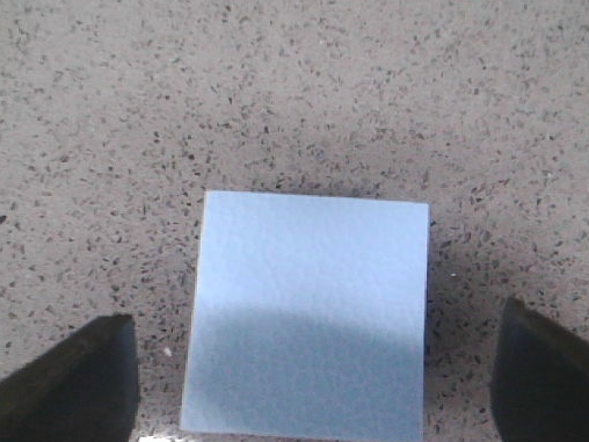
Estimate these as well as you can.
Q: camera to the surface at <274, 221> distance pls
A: about 15.0 centimeters
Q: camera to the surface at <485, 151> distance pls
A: about 21.5 centimeters
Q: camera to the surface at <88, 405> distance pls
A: about 8.7 centimeters
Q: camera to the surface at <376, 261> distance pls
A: about 14.7 centimeters
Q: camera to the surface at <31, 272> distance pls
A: about 21.2 centimeters
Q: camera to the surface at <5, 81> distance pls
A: about 22.8 centimeters
